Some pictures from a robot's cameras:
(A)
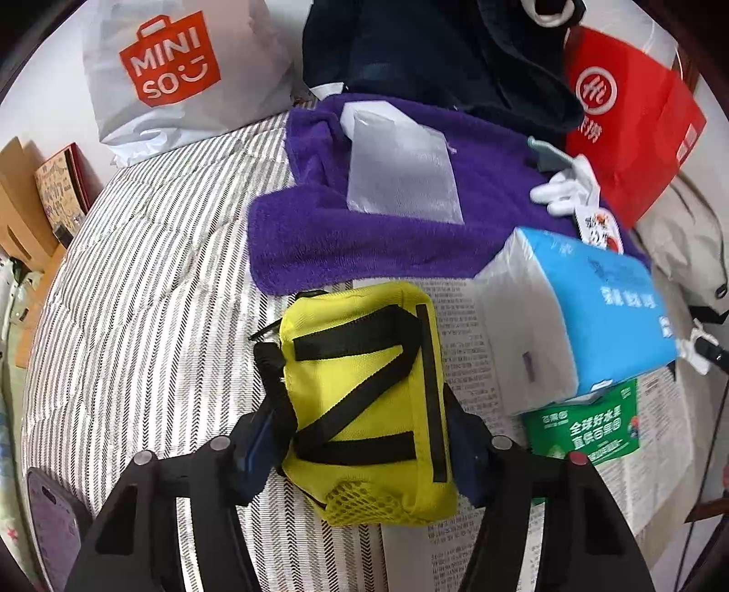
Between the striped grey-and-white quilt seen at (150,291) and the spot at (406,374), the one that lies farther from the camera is the striped grey-and-white quilt seen at (150,291).
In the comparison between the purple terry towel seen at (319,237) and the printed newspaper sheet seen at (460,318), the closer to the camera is the purple terry towel.
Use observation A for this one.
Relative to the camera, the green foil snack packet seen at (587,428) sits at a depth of 11.9 cm.
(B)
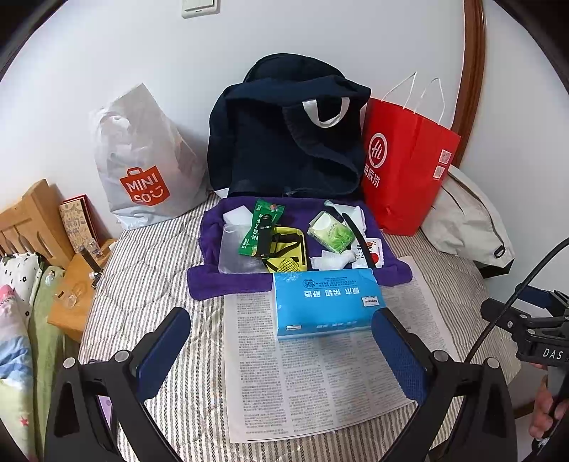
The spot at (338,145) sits 46.8 cm from the camera.
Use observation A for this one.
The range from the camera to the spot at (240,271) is 15.7 cm.
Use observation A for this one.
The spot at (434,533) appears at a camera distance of 9.7 cm.
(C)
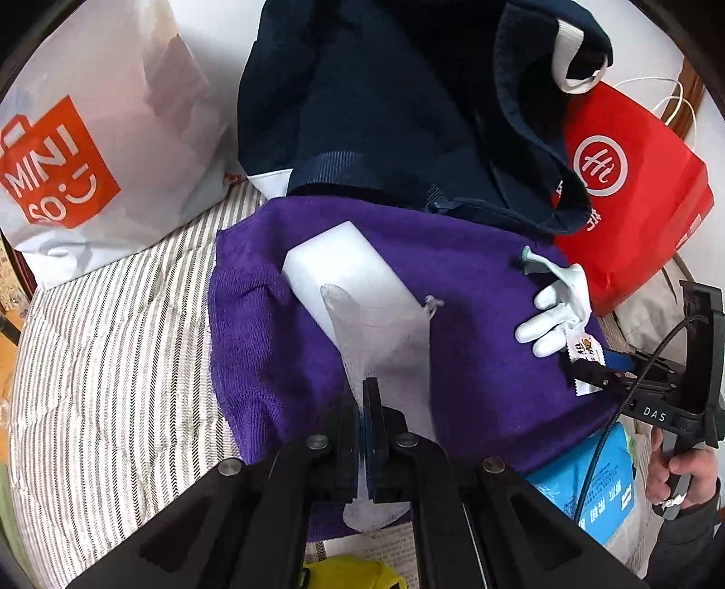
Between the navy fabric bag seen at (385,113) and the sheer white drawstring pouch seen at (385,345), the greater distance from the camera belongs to the navy fabric bag.
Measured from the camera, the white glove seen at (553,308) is 21.2 cm away.
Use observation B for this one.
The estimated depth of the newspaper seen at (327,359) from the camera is 27.4 cm.
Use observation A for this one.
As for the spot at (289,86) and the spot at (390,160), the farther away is the spot at (289,86).
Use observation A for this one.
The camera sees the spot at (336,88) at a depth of 23.8 cm.
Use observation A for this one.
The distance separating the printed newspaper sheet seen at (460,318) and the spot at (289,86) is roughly 33.7 cm.
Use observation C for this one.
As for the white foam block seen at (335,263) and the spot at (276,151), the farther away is the spot at (276,151).
